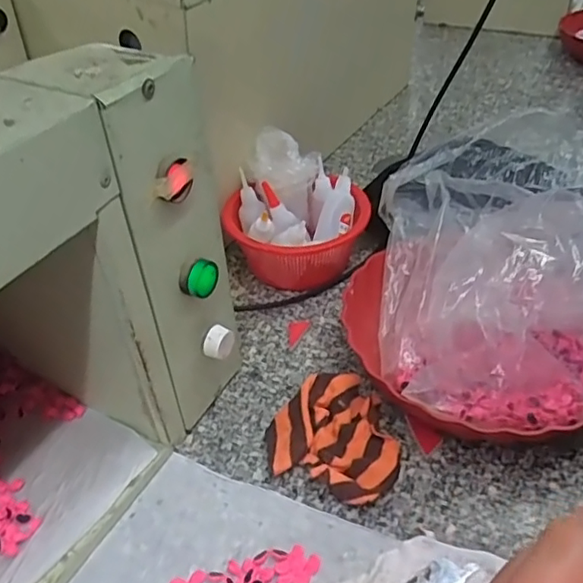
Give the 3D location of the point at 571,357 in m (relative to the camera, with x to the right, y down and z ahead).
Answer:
(0.237, 0.056, 0.506)

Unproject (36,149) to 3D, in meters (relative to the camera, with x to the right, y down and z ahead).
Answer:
(-0.121, -0.068, 0.285)

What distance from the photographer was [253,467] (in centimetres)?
47.3

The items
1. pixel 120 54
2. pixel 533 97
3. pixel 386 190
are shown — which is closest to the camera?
pixel 120 54

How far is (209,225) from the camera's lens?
431 mm

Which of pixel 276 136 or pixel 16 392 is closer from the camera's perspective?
pixel 16 392

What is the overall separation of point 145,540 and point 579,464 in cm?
33.1

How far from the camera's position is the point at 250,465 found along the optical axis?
18.67 inches

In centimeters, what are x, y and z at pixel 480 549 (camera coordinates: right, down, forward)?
(13.1, 17.8, 41.4)

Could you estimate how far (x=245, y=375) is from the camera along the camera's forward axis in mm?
548

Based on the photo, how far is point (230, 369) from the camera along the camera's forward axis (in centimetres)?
54.4

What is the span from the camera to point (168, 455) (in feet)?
1.553

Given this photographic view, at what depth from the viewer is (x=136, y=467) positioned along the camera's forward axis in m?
0.458

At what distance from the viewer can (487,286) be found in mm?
457

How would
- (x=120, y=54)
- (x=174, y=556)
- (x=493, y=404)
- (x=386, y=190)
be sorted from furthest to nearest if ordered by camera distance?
(x=386, y=190) > (x=493, y=404) > (x=174, y=556) > (x=120, y=54)

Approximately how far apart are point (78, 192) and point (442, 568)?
0.333 m

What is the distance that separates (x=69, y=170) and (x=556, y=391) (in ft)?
1.272

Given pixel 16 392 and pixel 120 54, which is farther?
pixel 16 392

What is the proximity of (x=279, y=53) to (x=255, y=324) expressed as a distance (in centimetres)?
110.3

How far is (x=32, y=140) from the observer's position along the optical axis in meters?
0.282

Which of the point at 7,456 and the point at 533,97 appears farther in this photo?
the point at 533,97

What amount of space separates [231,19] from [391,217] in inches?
37.88

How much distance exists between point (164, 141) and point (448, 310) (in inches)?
10.07
